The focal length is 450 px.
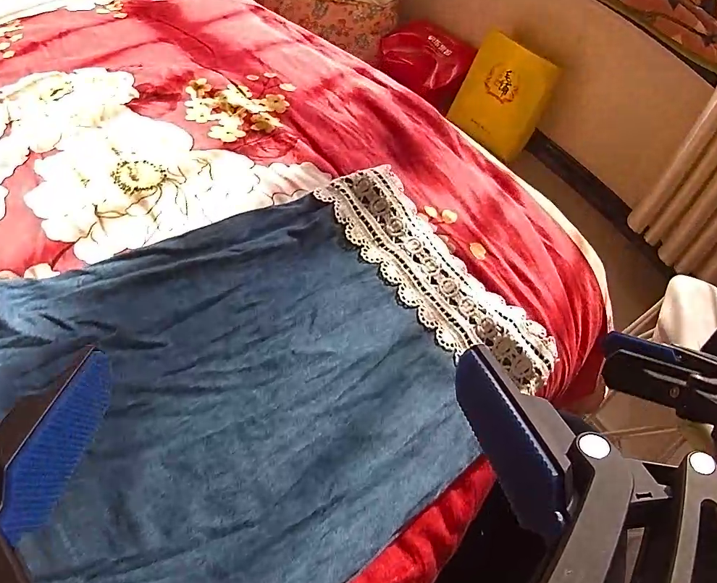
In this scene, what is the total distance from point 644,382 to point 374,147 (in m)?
0.308

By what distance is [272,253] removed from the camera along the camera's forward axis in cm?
27.3

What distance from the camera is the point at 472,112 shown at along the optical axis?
54.27 inches

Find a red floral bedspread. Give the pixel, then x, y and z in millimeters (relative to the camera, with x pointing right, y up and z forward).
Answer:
(50,110), at (-272, 158, 304)

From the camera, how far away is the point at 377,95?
439 millimetres

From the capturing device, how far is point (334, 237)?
0.296m

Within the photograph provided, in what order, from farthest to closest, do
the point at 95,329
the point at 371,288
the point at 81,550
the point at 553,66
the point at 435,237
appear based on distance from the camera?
the point at 553,66, the point at 435,237, the point at 371,288, the point at 95,329, the point at 81,550

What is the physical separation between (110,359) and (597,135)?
158.4 cm

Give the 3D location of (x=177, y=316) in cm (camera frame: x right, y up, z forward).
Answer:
(-9.8, -1.5, 22.9)

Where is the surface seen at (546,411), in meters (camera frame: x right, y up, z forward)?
(0.041, -0.027, 0.089)

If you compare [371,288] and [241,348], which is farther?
[371,288]

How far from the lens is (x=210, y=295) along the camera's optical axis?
0.243m

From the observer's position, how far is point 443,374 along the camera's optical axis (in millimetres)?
268

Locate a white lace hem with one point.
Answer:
(434,269)

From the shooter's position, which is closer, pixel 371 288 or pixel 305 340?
pixel 305 340

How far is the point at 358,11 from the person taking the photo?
1.263m

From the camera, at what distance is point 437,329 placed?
0.282 meters

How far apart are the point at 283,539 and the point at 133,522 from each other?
7.0 centimetres

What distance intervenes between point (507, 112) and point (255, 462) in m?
1.402
